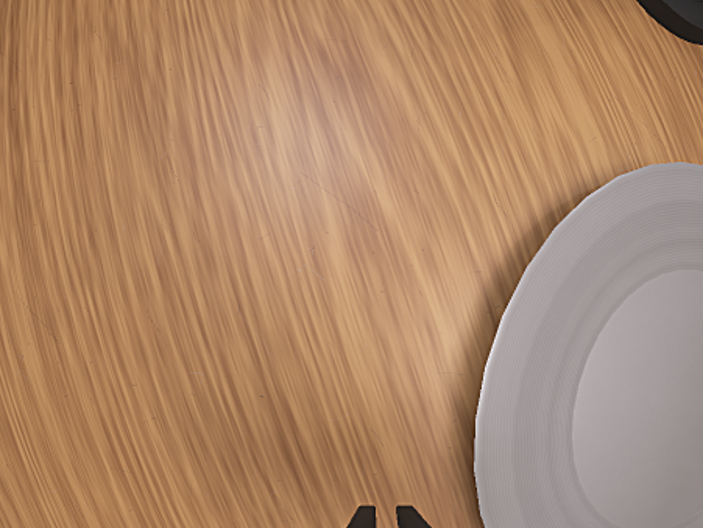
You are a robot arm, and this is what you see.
From the lens, pixel (597, 332) is about 187 millimetres away.
The Euclidean distance from pixel (257, 438) to the plate at (647, 394) measures 190 millimetres.
Judging by eye, the plate at (647, 394) is 184 millimetres from the camera.
Relative to the camera, pixel (360, 139) sits at a depth of 199 millimetres.
